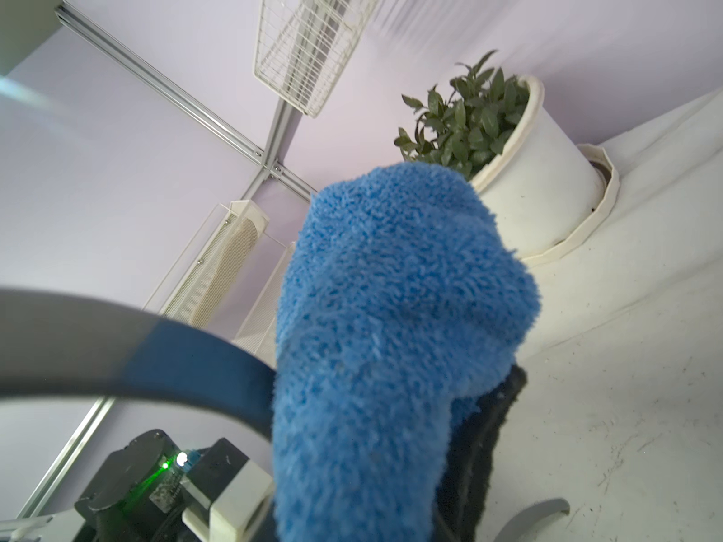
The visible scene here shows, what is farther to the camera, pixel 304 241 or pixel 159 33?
pixel 159 33

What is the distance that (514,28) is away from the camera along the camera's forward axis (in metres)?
0.356

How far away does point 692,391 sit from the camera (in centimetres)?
21.6

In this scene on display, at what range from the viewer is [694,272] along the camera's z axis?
24.8cm

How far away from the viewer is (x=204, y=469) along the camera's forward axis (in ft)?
0.573

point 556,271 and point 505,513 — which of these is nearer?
point 505,513

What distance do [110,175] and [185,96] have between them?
25.4 cm

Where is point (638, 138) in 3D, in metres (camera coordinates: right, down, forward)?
(0.308, -0.137, 0.350)

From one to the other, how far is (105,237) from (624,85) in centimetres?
93.0

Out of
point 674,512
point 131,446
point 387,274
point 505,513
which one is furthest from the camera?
point 505,513

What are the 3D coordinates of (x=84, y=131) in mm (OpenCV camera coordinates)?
(-638, -300, 659)

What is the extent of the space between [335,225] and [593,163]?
416 millimetres

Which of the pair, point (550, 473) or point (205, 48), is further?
point (205, 48)

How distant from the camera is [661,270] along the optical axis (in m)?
0.267

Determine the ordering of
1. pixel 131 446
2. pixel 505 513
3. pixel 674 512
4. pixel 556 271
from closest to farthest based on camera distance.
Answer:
pixel 674 512 → pixel 131 446 → pixel 505 513 → pixel 556 271

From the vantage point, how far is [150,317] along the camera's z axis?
0.199 ft

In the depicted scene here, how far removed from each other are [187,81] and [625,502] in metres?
0.947

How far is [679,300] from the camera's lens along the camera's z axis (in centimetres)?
24.7

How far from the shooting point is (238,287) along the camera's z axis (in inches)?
29.62

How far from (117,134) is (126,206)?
0.168m

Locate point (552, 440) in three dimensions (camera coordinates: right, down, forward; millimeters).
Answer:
(161, 134, 269)

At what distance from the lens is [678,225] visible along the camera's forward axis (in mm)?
274
